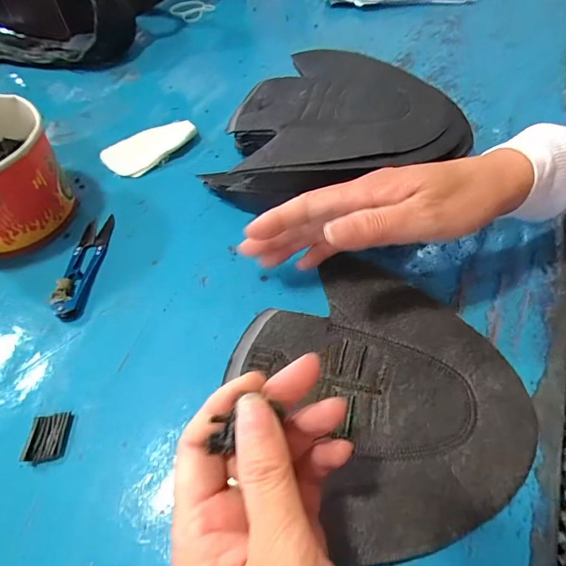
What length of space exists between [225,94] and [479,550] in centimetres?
48.2

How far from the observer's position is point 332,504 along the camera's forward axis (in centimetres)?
20.4

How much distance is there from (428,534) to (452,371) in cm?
9.1

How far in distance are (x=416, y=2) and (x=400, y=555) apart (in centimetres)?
65.3

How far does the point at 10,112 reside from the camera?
0.339 m

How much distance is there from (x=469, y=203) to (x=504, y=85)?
29.8cm

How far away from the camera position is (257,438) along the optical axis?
0.149 m

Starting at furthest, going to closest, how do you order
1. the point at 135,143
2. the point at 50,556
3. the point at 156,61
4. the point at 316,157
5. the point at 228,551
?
1. the point at 156,61
2. the point at 135,143
3. the point at 316,157
4. the point at 50,556
5. the point at 228,551

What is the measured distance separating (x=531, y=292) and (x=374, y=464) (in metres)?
0.166

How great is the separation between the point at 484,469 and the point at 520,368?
0.069m

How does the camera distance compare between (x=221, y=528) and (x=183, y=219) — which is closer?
(x=221, y=528)

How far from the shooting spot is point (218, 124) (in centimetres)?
43.7

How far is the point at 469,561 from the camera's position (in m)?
0.191

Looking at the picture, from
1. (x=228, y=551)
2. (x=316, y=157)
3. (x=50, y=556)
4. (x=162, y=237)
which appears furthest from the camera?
(x=162, y=237)

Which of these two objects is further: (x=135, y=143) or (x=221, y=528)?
(x=135, y=143)

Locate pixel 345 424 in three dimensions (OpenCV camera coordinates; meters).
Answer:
(0.036, 0.082, 0.230)

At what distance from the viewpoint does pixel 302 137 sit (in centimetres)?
29.7

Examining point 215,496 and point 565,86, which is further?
point 565,86

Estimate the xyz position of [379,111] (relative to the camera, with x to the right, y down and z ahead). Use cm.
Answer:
(7.6, -13.6, 31.4)

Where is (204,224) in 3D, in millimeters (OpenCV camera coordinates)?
(-68, -51, 345)

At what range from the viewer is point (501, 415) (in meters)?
0.228

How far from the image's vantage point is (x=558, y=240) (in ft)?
0.985

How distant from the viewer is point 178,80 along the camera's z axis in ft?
1.597
